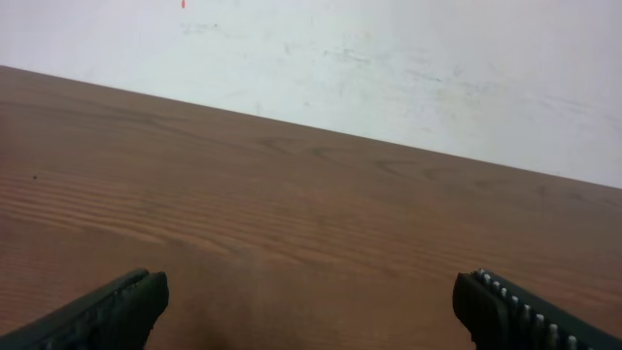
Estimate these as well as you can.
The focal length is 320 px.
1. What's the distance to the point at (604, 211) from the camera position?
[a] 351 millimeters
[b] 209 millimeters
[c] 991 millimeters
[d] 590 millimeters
[d] 590 millimeters
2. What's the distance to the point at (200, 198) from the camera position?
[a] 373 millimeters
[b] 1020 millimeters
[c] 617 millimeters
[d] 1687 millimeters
[a] 373 millimeters
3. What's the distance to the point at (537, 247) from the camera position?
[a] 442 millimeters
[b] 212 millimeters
[a] 442 millimeters
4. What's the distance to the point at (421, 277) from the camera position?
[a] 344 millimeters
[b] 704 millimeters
[a] 344 millimeters
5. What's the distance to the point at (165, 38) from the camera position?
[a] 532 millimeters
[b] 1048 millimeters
[a] 532 millimeters
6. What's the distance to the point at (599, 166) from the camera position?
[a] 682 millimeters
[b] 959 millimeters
[a] 682 millimeters
